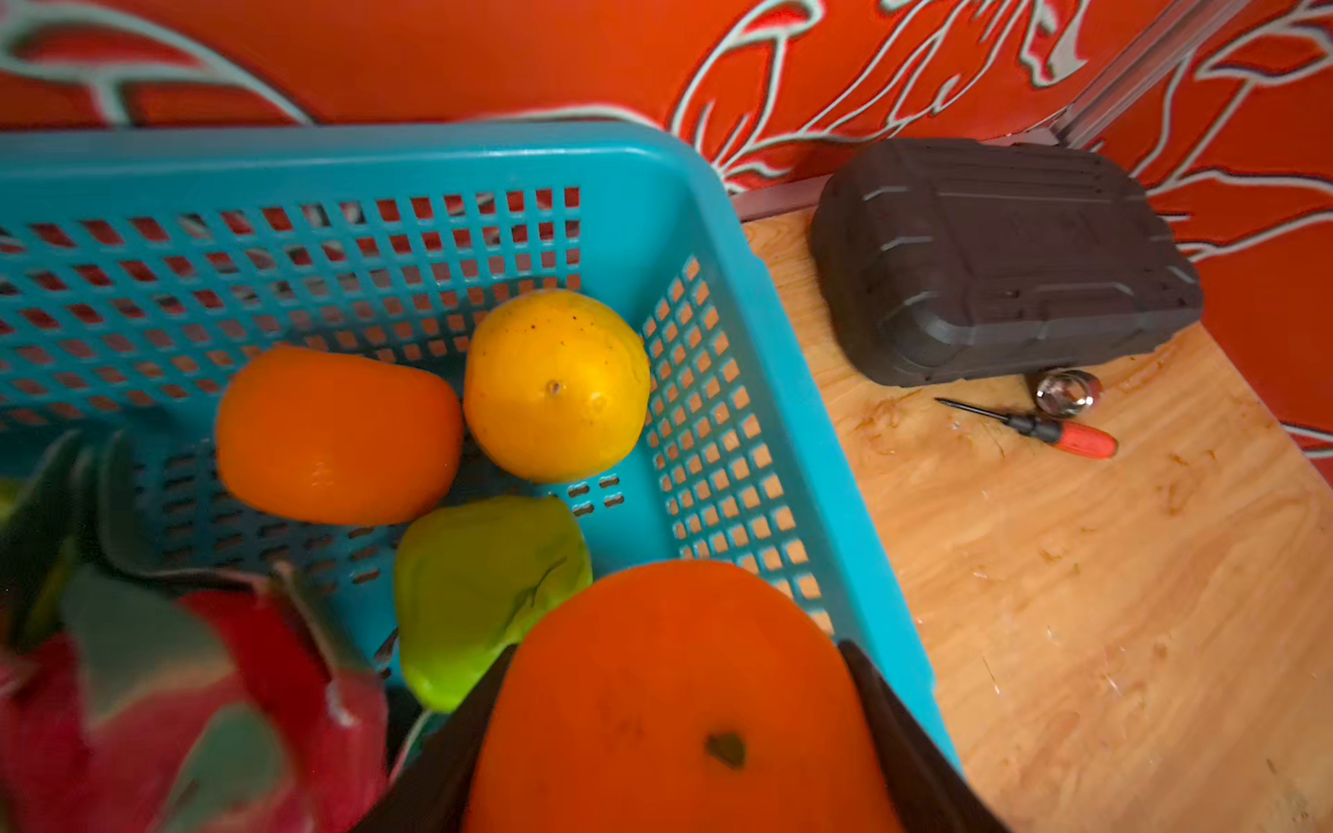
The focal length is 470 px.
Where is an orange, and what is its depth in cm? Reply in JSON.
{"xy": [671, 727], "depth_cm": 6.0}
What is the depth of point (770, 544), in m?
0.166
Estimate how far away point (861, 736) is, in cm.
6.6
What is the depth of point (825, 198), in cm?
29.4
